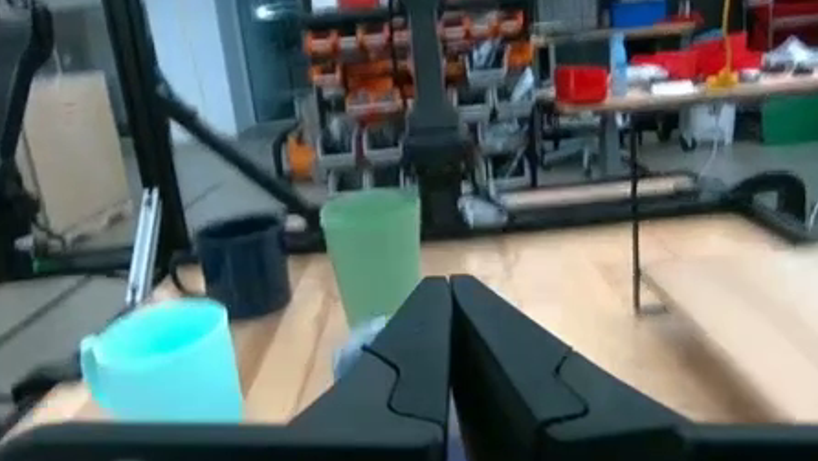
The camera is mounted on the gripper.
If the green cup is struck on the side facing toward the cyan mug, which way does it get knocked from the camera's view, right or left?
Right.
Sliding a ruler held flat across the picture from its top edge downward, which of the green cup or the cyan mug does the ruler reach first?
The green cup.
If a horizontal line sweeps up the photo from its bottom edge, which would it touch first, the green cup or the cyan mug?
The cyan mug.
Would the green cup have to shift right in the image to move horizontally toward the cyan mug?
No.
